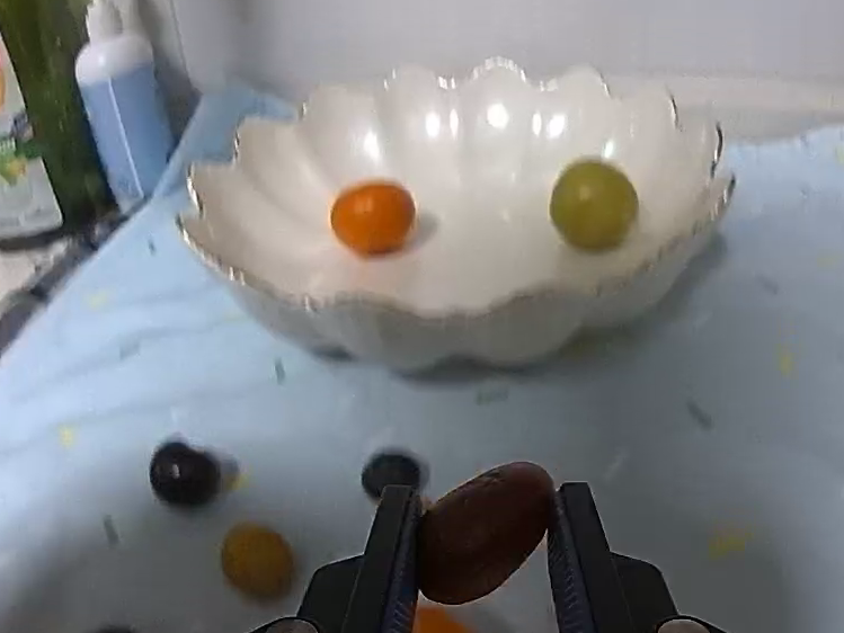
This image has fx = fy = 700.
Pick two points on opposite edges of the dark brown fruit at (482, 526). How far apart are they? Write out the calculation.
Actual size ≈ 2.0 cm
Edge pixels: (463, 482), (505, 580)
Apparent size = sqrt((505 - 463)^2 + (580 - 482)^2) = 107 px
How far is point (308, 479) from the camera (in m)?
0.269
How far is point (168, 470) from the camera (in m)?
0.252
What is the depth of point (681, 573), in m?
0.224
